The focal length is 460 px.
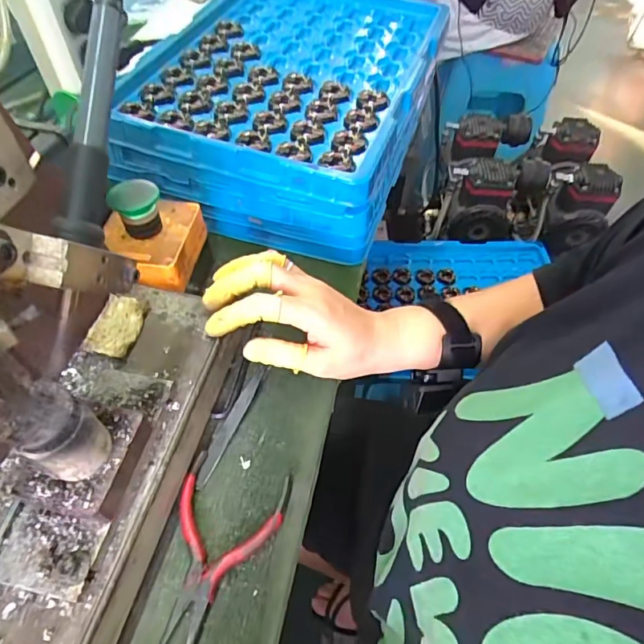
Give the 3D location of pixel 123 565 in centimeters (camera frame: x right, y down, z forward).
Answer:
(-10.9, 13.4, 24.8)

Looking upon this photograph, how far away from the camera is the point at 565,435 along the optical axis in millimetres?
207

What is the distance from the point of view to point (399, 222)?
1071 mm

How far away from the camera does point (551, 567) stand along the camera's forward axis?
19.1cm

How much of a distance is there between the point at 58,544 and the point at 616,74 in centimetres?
292.4

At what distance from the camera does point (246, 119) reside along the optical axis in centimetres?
44.4

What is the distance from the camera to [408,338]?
0.375m

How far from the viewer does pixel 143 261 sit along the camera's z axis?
0.362m

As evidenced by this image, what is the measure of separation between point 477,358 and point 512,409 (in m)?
0.154

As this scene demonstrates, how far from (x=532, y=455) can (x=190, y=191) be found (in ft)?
1.205

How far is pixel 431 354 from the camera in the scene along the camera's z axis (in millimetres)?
380

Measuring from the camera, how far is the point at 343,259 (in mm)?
444

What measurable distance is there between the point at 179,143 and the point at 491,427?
0.343 metres

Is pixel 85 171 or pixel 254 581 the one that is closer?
pixel 85 171

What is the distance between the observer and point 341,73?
0.503 metres

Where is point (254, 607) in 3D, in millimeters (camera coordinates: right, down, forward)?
(-41, 175, 276)

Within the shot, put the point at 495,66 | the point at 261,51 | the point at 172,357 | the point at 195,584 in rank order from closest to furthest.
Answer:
the point at 195,584, the point at 172,357, the point at 261,51, the point at 495,66

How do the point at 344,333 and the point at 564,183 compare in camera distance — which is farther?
the point at 564,183

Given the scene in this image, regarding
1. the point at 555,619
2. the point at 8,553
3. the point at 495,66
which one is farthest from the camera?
the point at 495,66

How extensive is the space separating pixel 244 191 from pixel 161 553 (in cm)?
29.6

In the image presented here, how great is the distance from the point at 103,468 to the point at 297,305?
0.158m

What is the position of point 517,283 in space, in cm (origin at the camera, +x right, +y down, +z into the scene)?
(17.0, -3.3, 40.5)

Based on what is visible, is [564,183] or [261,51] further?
[564,183]
